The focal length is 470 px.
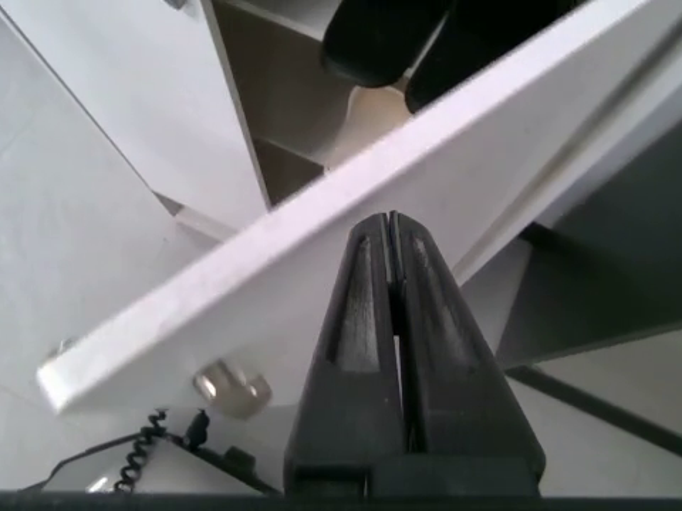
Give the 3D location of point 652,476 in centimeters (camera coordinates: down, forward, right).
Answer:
(42.6, 86.9, 60.0)

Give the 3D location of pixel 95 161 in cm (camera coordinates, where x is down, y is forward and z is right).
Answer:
(-20.7, 101.9, -53.6)

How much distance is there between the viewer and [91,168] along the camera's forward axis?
1015mm

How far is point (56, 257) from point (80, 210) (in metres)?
0.108

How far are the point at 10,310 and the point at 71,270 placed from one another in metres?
0.145

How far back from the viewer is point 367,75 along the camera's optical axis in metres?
0.386

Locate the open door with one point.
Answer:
(230, 307)

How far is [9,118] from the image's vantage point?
1.057m

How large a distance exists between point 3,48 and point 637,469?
1650 millimetres

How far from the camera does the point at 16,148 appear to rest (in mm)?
1036

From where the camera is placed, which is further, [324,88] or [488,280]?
[488,280]

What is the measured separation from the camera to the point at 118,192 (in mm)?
998

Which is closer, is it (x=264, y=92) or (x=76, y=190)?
(x=264, y=92)

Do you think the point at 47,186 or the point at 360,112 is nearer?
the point at 360,112

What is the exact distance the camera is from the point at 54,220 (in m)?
0.984

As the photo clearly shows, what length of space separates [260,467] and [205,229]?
19.23 inches

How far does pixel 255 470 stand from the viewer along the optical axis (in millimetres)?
904

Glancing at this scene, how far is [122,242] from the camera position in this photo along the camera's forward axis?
38.09 inches

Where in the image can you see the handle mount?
(230, 383)
